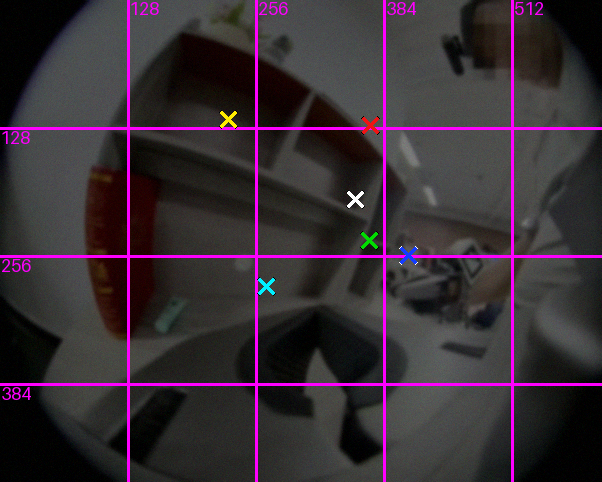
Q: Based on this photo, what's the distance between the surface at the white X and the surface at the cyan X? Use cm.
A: 41.6 centimetres
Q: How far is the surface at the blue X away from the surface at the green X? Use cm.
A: 219.5 centimetres
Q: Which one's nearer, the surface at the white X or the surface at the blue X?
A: the surface at the white X
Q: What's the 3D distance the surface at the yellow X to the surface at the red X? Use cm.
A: 58.3 centimetres
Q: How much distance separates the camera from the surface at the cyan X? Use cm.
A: 42.3 centimetres
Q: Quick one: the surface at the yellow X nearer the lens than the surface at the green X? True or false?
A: true
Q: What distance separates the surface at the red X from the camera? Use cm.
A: 49.8 centimetres
